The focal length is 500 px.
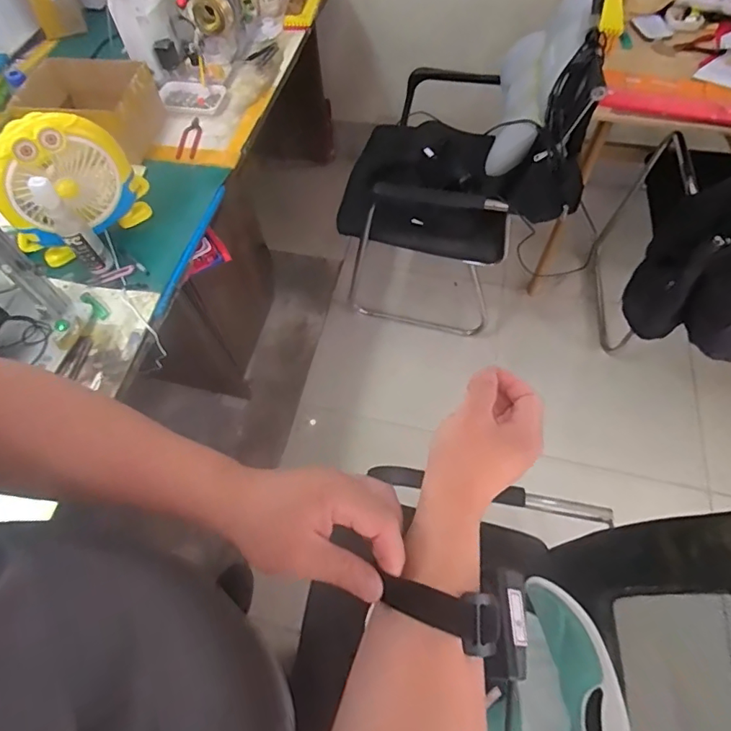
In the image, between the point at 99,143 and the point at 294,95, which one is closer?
the point at 99,143

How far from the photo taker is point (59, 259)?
94.9cm

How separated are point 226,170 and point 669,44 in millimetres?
1182

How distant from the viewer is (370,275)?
1.731 metres

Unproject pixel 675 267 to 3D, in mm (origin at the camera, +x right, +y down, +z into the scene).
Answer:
(671, -221, 1107)

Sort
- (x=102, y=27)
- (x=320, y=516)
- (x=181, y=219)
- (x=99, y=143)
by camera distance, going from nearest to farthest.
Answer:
(x=320, y=516), (x=99, y=143), (x=181, y=219), (x=102, y=27)

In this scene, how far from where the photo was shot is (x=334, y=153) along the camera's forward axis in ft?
6.712

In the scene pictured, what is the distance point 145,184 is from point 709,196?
1188 mm

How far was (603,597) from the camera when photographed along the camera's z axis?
2.718 ft

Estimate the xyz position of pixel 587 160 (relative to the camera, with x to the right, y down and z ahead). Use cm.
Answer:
(59.4, -55.7, 132.0)

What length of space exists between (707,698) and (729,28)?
148.8 cm

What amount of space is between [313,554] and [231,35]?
1351 millimetres

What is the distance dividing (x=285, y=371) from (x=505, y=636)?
1.359 m

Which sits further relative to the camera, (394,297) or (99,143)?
(394,297)

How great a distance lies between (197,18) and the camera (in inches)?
44.24

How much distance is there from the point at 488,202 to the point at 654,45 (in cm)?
64.4

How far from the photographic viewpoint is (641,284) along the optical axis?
125.3 cm

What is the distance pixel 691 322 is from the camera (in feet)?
3.798

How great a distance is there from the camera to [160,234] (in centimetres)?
98.5

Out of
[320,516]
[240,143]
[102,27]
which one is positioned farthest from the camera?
[102,27]

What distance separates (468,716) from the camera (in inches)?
12.84

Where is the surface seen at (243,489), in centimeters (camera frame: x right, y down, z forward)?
(-8.5, 8.2, 34.8)
